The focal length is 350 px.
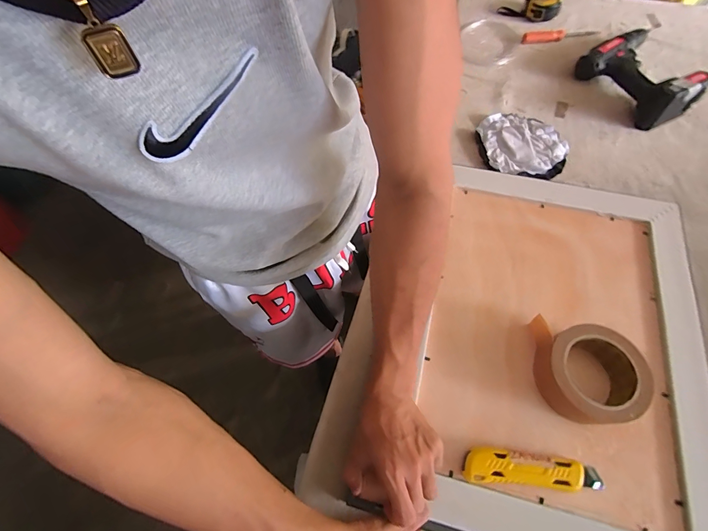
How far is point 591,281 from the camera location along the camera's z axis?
19.46 inches

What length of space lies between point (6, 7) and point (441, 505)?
48.4cm

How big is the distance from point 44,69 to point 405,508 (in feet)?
1.290

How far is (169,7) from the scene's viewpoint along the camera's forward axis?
0.472 ft

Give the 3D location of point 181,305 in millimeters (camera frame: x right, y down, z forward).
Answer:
(-671, 155, 1353)

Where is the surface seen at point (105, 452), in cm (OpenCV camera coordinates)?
(-16.1, 12.1, 22.4)

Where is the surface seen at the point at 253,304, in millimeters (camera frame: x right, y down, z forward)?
(-137, 53, 475)

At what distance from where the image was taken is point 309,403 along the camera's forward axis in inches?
45.46

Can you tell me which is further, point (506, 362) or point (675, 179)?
point (675, 179)

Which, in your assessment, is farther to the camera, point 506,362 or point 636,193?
point 636,193

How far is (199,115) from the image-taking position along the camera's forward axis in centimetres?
18.8

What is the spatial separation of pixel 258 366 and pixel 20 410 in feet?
4.035

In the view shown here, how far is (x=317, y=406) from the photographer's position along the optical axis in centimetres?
113.2

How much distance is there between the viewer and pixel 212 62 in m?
0.175

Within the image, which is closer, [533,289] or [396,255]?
[396,255]

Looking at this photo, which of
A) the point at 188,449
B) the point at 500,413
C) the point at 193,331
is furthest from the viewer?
the point at 193,331

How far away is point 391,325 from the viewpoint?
1.111 ft

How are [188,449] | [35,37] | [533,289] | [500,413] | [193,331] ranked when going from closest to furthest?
1. [35,37]
2. [188,449]
3. [500,413]
4. [533,289]
5. [193,331]

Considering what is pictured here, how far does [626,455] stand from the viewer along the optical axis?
15.71 inches

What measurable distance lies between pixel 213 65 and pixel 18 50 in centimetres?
7.5

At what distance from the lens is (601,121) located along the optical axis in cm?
67.3

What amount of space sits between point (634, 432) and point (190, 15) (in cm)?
56.6

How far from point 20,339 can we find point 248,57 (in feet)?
0.627
